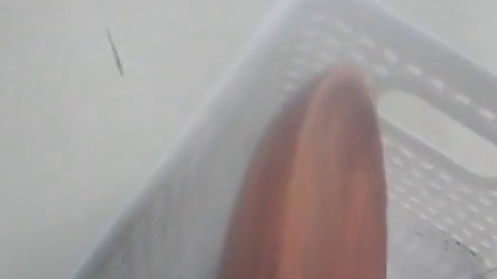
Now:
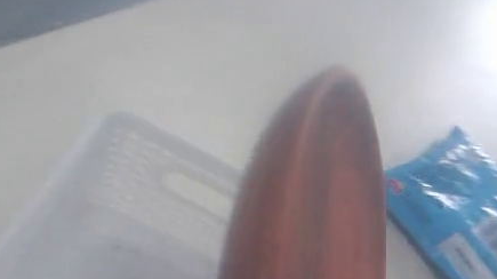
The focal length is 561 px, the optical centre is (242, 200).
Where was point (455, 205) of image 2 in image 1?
out of view
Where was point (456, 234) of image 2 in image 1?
out of view
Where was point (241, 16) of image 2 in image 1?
out of view
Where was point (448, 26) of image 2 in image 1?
out of view
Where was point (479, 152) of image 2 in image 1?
out of view
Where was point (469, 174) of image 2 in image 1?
out of view
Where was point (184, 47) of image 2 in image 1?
out of view
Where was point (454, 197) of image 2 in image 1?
out of view
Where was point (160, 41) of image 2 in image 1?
out of view
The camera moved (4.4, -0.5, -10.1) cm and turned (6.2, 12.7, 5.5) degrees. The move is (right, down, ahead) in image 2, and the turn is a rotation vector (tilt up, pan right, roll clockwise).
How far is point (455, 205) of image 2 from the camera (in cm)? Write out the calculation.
Match in image 1: out of view, so can't triangulate
Depth ≈ 44.5 cm
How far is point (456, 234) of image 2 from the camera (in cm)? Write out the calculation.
Match in image 1: out of view, so can't triangulate
Depth ≈ 42.5 cm
